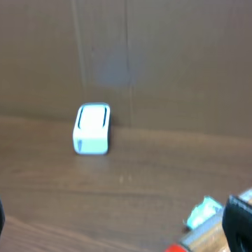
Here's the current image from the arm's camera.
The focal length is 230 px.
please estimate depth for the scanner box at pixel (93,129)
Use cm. 58.3 cm
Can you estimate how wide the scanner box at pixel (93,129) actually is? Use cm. 9.5 cm
